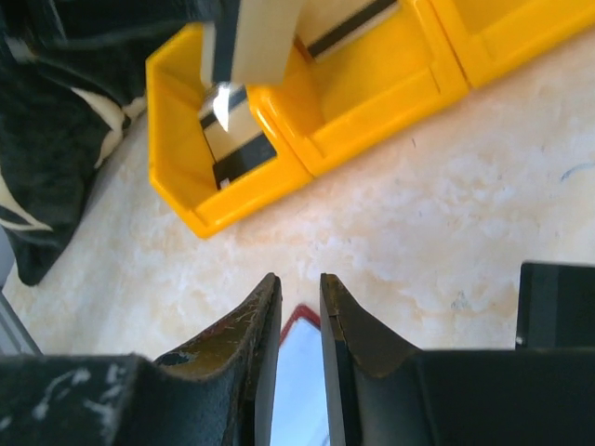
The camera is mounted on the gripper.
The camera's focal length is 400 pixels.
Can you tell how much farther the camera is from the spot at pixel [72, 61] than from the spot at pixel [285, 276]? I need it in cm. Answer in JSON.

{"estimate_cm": 9.1}

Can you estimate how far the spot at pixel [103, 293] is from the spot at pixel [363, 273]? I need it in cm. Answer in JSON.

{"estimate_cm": 33.5}

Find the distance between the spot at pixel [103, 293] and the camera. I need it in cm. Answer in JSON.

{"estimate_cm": 47.3}

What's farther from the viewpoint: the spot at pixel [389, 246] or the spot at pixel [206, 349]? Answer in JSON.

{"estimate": "spot at pixel [389, 246]"}

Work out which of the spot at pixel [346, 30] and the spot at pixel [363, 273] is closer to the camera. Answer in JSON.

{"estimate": "spot at pixel [363, 273]"}

